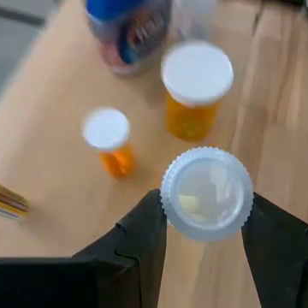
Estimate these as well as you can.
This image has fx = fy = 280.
Tell me how wide the white ribbed cap at <207, 192> is. Use millimeters. Roughly is fine. Say it as you would aloud. Thirty-one millimetres.
